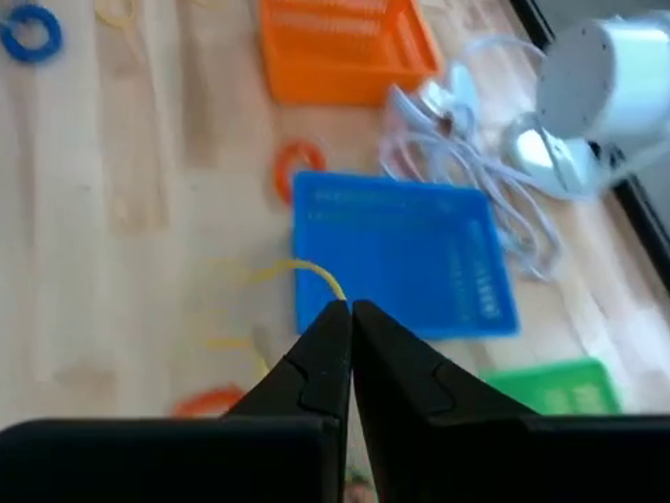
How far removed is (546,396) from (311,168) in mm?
256

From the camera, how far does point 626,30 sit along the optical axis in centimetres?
33.8

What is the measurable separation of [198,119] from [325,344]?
332 mm

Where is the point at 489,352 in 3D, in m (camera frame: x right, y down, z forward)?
(0.120, 0.079, 0.362)

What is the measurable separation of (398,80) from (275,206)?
15.1 cm

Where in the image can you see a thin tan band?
(316, 274)

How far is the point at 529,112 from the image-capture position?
480mm

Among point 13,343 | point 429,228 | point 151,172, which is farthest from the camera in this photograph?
point 429,228

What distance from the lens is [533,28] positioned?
22.32 inches

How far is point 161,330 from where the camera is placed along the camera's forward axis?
0.960 ft

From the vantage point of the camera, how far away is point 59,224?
30.0 centimetres

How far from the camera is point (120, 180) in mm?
326

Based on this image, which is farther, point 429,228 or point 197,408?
point 429,228

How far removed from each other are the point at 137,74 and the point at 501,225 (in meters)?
0.34

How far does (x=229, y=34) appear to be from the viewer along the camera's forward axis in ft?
1.37

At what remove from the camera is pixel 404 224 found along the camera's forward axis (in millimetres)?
372

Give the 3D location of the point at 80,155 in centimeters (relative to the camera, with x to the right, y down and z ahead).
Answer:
(-18.6, -7.0, 32.4)

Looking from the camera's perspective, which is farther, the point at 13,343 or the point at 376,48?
the point at 376,48
